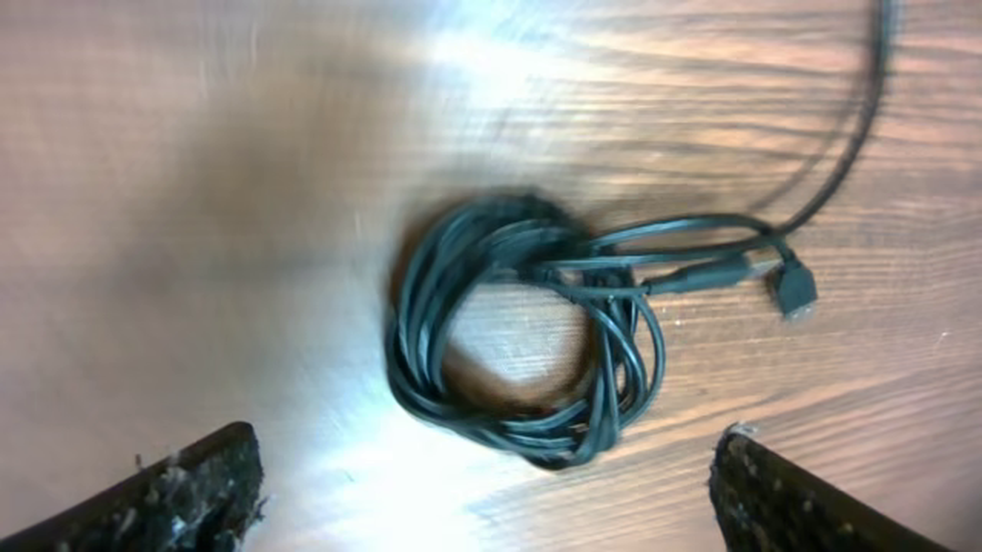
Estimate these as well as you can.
Gripper needs to go left or right to reach the black plug at 792,278? For the black plug at 792,278, it's right.
Along the direction of approach, how far does the black plug at 792,278 lie ahead of the tips in cm? Still 12.9 cm.
